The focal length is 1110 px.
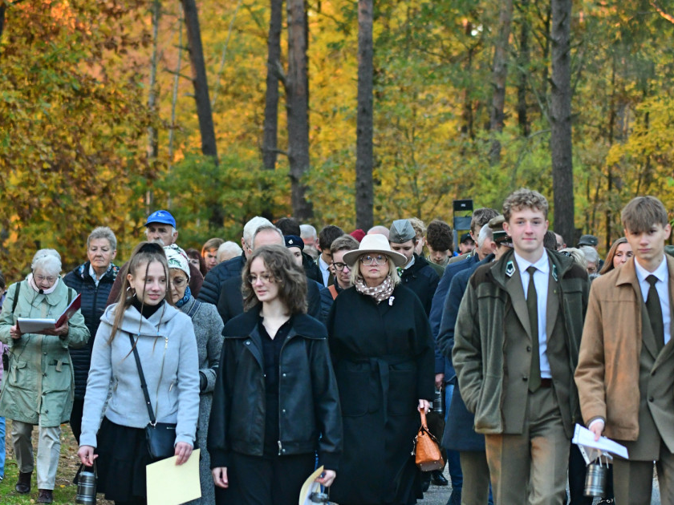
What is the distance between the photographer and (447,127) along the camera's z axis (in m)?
29.6

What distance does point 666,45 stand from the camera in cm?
2780

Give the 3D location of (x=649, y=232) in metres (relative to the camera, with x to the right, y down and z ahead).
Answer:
(1.69, -0.11, 5.95)

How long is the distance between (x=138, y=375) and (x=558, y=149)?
1822 centimetres

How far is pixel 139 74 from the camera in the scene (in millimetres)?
22219

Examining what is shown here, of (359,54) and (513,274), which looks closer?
(513,274)

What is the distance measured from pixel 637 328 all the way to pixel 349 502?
89.7 inches

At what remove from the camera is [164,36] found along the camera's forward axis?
46634 millimetres

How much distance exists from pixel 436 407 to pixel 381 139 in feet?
63.9

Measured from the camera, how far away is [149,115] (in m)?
19.5

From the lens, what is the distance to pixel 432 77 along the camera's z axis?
27916 mm

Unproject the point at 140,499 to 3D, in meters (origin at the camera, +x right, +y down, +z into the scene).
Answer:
(-1.13, 1.43, 6.45)

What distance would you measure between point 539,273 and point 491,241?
2.17 m

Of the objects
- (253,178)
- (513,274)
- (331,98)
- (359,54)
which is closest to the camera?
(513,274)

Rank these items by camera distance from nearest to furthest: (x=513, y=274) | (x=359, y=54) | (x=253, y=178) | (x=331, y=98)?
(x=513, y=274), (x=359, y=54), (x=253, y=178), (x=331, y=98)

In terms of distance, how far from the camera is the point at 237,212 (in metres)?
28.1

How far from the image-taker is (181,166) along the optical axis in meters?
27.9

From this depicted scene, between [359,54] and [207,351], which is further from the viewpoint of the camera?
[359,54]

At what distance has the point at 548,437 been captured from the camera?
20.3ft

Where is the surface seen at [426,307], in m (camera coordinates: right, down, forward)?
(0.75, 0.46, 9.26)

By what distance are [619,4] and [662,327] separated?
20946mm

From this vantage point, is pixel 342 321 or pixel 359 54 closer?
pixel 342 321

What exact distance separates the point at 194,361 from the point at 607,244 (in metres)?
32.9
